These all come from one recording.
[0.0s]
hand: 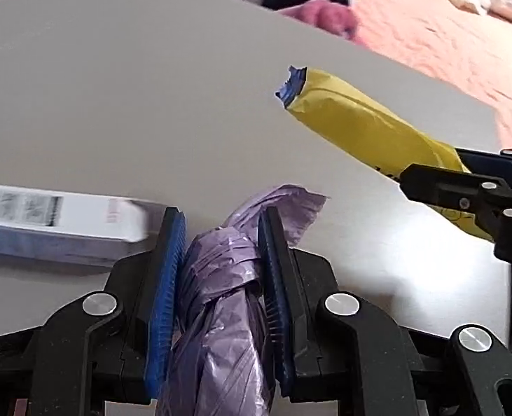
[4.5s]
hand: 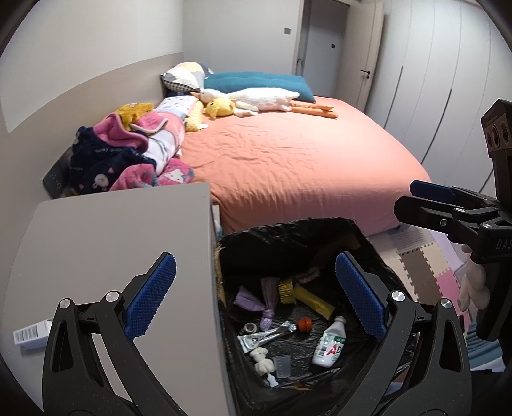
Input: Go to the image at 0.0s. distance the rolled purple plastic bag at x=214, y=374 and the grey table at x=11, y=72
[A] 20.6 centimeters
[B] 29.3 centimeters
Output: B
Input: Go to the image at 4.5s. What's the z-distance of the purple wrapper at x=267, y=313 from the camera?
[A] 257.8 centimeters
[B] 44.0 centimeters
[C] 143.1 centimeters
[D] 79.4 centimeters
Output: B
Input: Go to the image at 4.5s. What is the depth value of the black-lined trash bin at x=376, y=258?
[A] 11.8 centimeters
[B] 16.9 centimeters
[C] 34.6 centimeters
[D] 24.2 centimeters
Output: C
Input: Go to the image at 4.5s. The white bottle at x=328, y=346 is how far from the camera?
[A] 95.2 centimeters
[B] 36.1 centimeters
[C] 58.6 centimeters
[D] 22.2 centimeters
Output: B
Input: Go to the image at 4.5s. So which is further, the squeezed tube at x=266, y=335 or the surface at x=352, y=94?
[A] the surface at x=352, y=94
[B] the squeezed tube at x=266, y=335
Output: A
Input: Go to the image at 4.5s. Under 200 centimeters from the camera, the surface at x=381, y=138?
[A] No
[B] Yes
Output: B
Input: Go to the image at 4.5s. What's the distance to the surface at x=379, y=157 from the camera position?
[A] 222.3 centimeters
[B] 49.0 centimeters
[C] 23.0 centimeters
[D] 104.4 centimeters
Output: D
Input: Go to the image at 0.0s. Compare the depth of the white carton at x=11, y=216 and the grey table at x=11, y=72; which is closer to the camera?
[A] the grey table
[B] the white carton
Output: B
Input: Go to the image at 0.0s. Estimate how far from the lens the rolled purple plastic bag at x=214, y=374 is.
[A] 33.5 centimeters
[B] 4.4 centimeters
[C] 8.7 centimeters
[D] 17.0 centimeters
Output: C
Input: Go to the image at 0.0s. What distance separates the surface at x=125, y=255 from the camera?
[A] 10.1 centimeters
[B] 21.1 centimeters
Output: B
